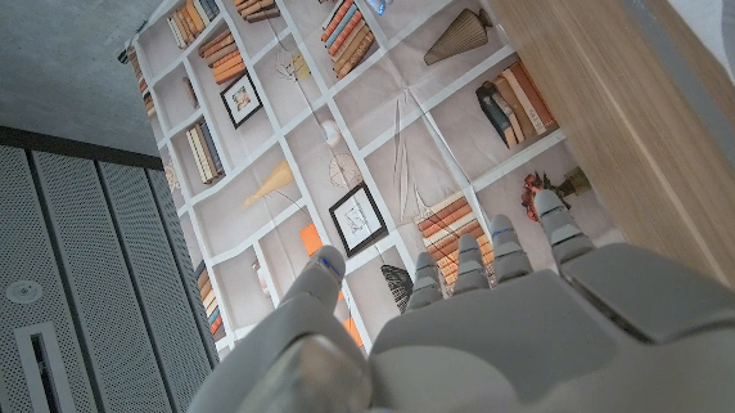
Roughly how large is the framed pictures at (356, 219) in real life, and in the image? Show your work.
True span ≈ 10.4 cm
Opposite edges: (345, 196), (369, 244)
Span in pixels = √((369 - 345)² + (244 - 196)²) = 54 px
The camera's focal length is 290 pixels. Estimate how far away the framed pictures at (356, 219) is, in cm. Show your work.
Depth = focal length · true span / span in pixels = 290 · 10.4 / 54 = 55.9 cm
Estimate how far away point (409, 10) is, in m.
0.57
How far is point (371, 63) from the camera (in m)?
0.59
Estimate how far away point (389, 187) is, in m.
0.56
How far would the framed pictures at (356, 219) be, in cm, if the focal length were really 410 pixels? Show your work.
Depth = focal length · true span / span in pixels = 410 · 10.4 / 54 = 79.0 cm
